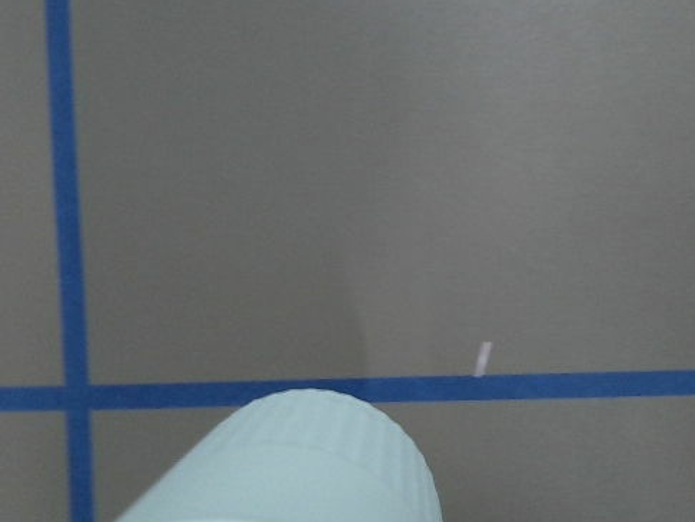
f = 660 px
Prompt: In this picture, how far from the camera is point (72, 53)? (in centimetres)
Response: 27.3

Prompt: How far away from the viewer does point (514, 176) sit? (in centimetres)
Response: 26.1

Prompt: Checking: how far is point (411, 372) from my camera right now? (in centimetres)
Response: 26.5

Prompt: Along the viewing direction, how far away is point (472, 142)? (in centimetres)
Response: 26.2

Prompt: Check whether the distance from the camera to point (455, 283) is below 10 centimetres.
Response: no

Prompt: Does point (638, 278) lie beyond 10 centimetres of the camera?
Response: yes

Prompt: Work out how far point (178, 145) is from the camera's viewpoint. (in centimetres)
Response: 27.1

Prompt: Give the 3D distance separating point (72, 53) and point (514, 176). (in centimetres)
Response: 18.5

